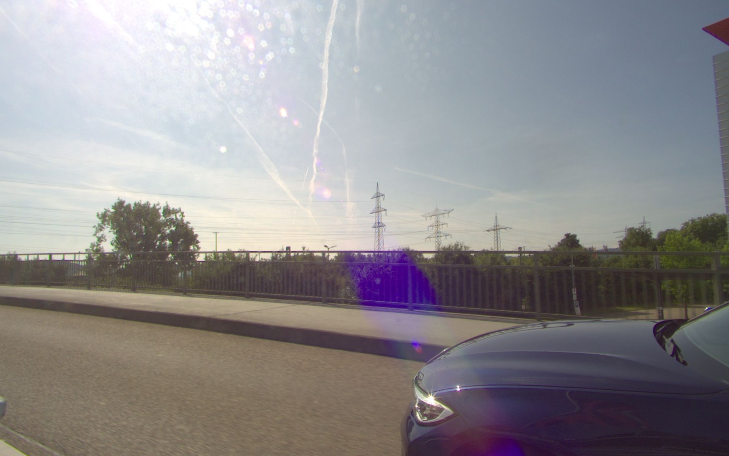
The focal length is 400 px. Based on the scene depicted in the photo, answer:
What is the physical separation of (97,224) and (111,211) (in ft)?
19.0

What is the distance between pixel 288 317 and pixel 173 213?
69232 mm

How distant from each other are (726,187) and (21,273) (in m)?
57.2

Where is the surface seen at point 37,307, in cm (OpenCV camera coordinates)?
(-808, 189, 997)

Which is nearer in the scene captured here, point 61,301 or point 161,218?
point 61,301

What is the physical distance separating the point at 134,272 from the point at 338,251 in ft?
25.8

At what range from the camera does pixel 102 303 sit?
9.25 meters

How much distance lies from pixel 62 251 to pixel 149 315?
10267 millimetres

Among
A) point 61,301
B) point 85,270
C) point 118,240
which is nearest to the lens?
point 61,301

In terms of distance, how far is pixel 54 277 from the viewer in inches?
607

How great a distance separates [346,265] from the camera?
9296 mm

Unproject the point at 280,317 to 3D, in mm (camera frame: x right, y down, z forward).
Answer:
(-1530, 1573, 7333)

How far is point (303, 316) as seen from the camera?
7446mm

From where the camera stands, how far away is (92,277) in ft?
47.0

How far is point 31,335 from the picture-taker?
6920mm

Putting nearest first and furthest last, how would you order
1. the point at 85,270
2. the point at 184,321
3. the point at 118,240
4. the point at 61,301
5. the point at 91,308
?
1. the point at 184,321
2. the point at 91,308
3. the point at 61,301
4. the point at 85,270
5. the point at 118,240

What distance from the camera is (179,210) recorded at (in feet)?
229

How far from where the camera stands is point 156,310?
811 cm

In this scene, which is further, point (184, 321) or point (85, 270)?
point (85, 270)

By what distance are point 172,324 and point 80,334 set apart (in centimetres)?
144

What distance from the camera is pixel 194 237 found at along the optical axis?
68.3 meters

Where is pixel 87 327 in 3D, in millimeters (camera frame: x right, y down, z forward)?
(-5237, 1803, 7613)
